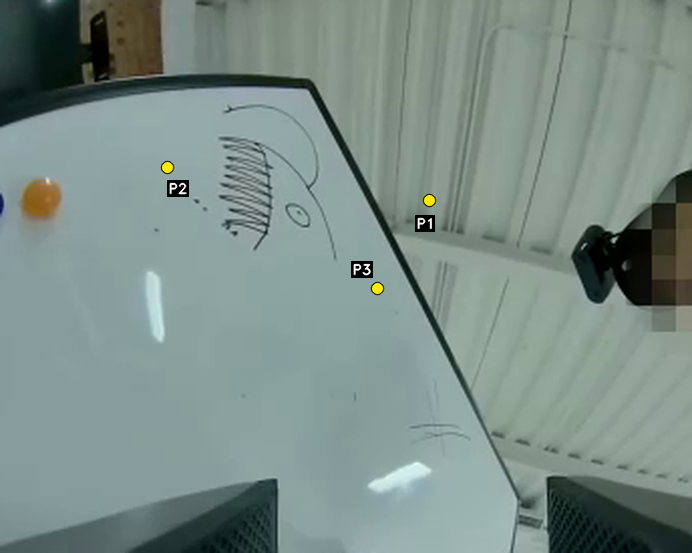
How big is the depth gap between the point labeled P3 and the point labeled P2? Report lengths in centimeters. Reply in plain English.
Just about 18.4 cm.
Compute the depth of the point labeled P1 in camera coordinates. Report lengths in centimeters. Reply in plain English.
Maybe 164.5 cm.
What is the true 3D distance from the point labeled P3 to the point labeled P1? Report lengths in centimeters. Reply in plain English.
Close to 132.8 cm.
